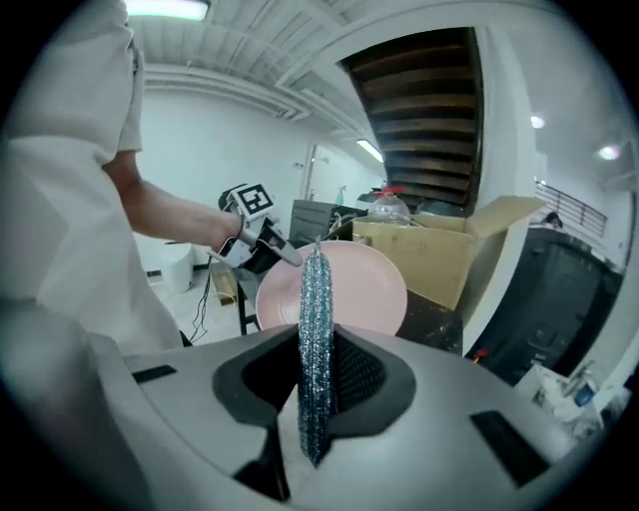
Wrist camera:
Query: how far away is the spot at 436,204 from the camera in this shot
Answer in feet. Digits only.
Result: 3.9
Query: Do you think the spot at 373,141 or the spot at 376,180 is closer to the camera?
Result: spot at 373,141
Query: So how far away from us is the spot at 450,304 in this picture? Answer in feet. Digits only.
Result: 1.5
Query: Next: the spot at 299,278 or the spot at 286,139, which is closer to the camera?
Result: spot at 299,278
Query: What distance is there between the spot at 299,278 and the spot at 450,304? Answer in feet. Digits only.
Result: 1.9
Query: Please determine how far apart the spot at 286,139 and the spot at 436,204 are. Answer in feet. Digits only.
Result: 8.1
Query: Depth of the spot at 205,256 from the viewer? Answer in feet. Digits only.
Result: 6.4
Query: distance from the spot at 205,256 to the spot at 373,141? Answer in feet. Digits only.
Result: 12.4
